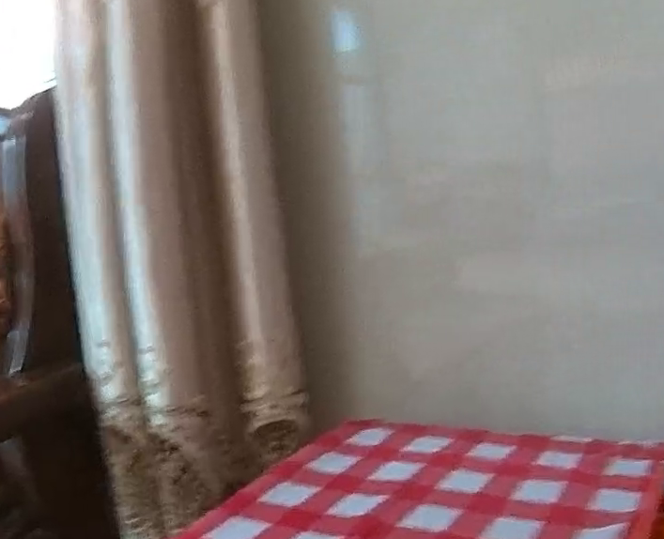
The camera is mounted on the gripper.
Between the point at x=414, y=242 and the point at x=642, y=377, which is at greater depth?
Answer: The point at x=414, y=242
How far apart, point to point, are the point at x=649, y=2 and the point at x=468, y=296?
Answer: 311 mm
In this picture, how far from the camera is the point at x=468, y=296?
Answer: 624 mm
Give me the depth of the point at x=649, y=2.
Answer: 516 mm
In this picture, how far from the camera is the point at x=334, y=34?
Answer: 662 mm
